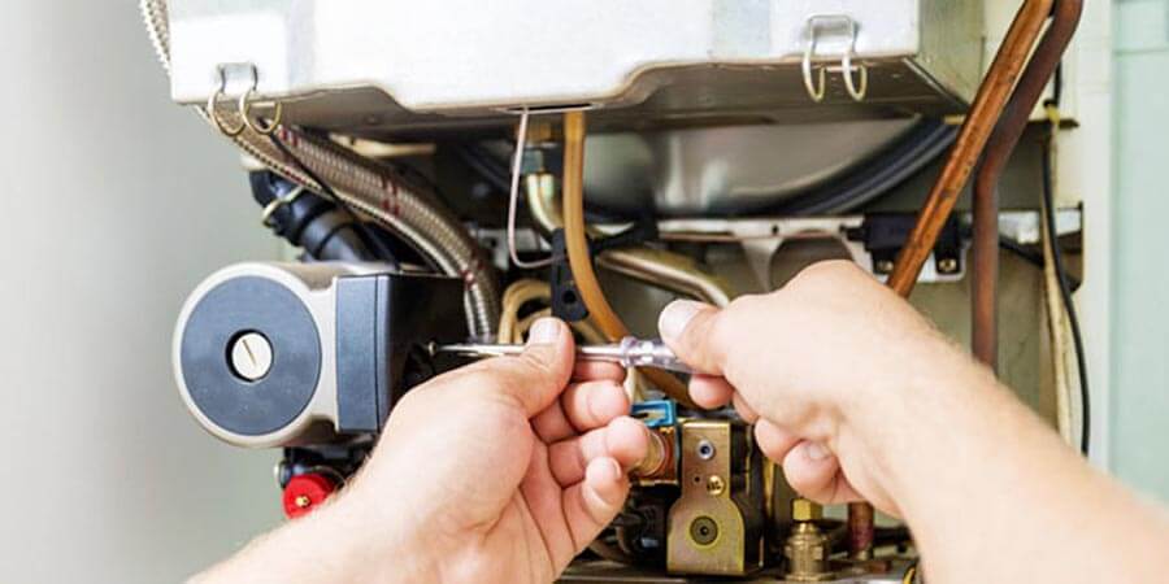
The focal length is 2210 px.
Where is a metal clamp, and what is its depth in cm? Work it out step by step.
Location: (844, 59)
Edge pixels: (822, 14), (855, 100)
Size in pixels = sqrt((855 - 822)^2 + (100 - 14)^2) = 92 px
Real size: about 4.3 cm
Distance from the camera = focal length * real size / size in pixels = 2210 * 4.3 / 92 = 103.3 cm
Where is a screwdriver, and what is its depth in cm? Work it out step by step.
Location: (585, 352)
Edge pixels: (426, 347), (689, 367)
Size in pixels = sqrt((689 - 426)^2 + (367 - 347)^2) = 264 px
Real size: about 13.3 cm
Distance from the camera = focal length * real size / size in pixels = 2210 * 13.3 / 264 = 111.3 cm
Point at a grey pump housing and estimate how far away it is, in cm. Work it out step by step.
Location: (305, 348)
Edge pixels: (175, 379), (461, 312)
Size in pixels = sqrt((461 - 175)^2 + (379 - 312)^2) = 294 px
Real size: about 15.5 cm
Distance from the camera = focal length * real size / size in pixels = 2210 * 15.5 / 294 = 116.5 cm
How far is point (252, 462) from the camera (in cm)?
144.0
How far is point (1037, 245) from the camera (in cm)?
135.5
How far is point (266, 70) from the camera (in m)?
1.120
